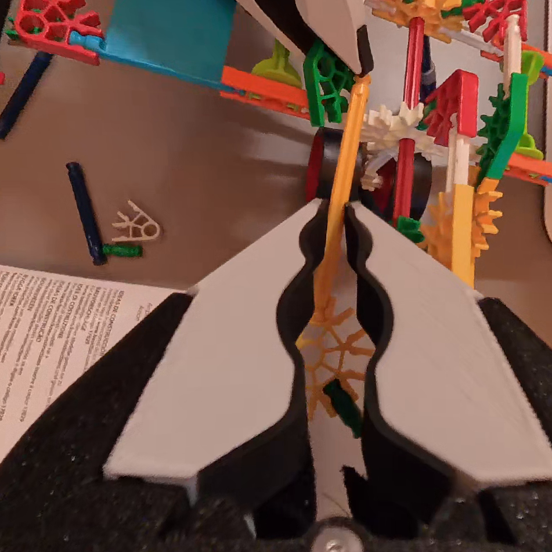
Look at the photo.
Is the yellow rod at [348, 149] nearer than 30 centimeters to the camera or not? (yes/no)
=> Yes
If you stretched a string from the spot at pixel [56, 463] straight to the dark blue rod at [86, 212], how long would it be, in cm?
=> 20.0 centimeters
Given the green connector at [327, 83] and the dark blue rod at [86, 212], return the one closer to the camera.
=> The green connector
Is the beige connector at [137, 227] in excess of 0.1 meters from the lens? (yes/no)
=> Yes
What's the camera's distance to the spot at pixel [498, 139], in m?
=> 0.141 meters
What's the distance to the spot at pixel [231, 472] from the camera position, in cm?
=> 6.7 centimeters
